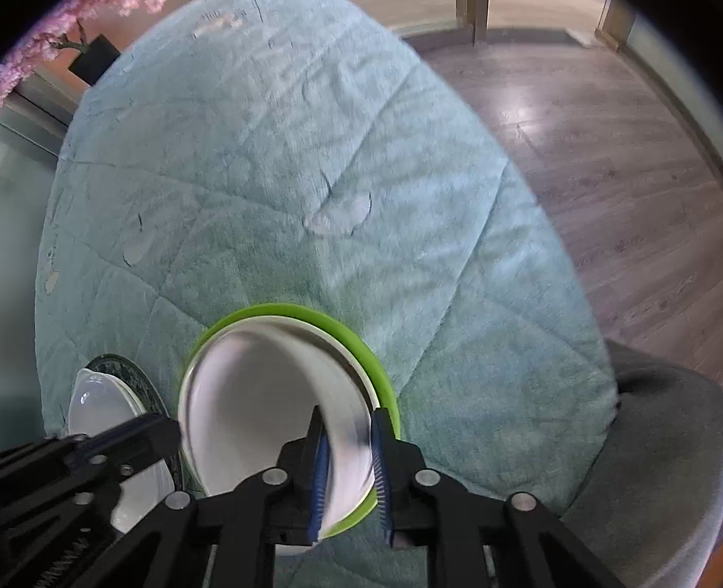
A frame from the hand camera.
The depth at the spot at (303, 253) is 207mm.
The distance between the camera and the spot at (148, 398) comes out to 197mm.
A straight line from the spot at (116, 276) to the spot at (539, 472) would be 386mm long.
The spot at (349, 248) appears at a camera distance of 202mm.
Of the spot at (615, 387) and the spot at (116, 276), the more distant from the viewpoint is the spot at (116, 276).
From the viewpoint of this photo, the spot at (172, 466) is 173mm away.
